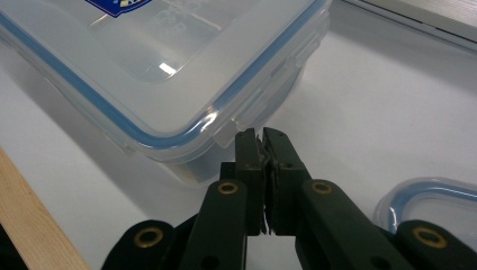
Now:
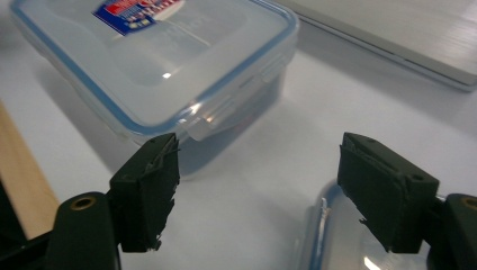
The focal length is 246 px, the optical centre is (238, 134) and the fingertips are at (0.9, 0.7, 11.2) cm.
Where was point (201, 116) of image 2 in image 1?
[229, 118]
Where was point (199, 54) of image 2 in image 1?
[211, 40]
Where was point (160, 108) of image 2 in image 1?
[175, 111]
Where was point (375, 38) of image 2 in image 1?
[401, 6]
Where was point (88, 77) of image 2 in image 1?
[76, 75]
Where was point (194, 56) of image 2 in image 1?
[205, 43]
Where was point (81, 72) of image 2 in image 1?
[66, 69]
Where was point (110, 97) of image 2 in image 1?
[108, 100]
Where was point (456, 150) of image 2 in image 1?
out of view
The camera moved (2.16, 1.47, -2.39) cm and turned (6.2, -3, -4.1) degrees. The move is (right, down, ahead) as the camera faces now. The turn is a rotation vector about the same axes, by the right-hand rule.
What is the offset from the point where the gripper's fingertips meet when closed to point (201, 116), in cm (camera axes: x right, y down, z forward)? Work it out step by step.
In image 1: (229, 118)
Lens distortion: small
With the camera's turn undone = (229, 118) rotated by (-6.2, 3, 4.1) degrees = (242, 144)
Parallax in x = 242 - 201 = 41 px
Pixels from centre = 242 - 238 = 4 px
Depth = (focal length * move right - pixels from centre * move ahead) / parallax = (246 * 2.16 - 4 * (-2.39)) / 41 = (531.36 - (-9.56)) / 41 = 540.92 / 41 = 13.2 cm
Right of the camera = (x - centre x) * depth / focal length = (201 - 238) * 13.2 / 246 = -2.0 cm
Down from the camera = (y - centre y) * depth / focal length = (116 - 134) * 13.2 / 246 = -1.0 cm
From the fingertips = (right, down, depth) - fingertips = (-2.0, -1.0, 13.2) - (0.9, 0.7, 11.2) = (-2.9, -1.7, 2.0) cm
Would closing now pinch that exact spot? no
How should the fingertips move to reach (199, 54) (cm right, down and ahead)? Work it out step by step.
In image 1: (211, 40)
Lens distortion: small
With the camera's turn undone = (211, 40) rotated by (-6.2, 3, 4.1) degrees = (230, 69)
Parallax in x = 230 - 199 = 31 px
Pixels from centre = 230 - 238 = -8 px
Depth = (focal length * move right - pixels from centre * move ahead) / parallax = (246 * 2.16 - (-8) * (-2.39)) / 31 = (531.36 - 19.12) / 31 = 512.24 / 31 = 16.5 cm
Right of the camera = (x - centre x) * depth / focal length = (199 - 238) * 16.5 / 246 = -2.6 cm
Down from the camera = (y - centre y) * depth / focal length = (54 - 134) * 16.5 / 246 = -5.4 cm
From the fingertips = (right, down, depth) - fingertips = (-2.6, -5.4, 16.5) - (0.9, 0.7, 11.2) = (-3.5, -6.1, 5.3) cm
Would closing now pinch that exact spot? no
